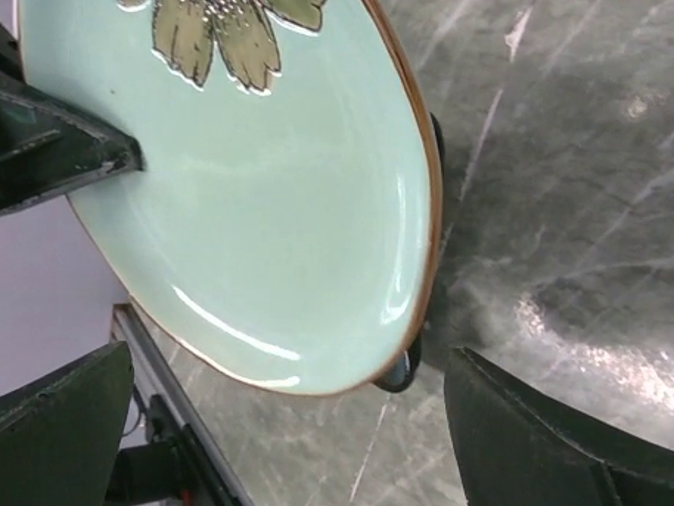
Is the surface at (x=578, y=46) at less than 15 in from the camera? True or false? true
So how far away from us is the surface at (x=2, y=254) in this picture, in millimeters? I'd estimate 718 mm.
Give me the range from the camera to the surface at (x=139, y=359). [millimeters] I'd estimate 757 mm.
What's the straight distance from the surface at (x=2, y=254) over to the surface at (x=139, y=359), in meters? Roughly 0.220 m.
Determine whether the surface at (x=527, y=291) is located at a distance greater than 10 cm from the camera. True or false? true
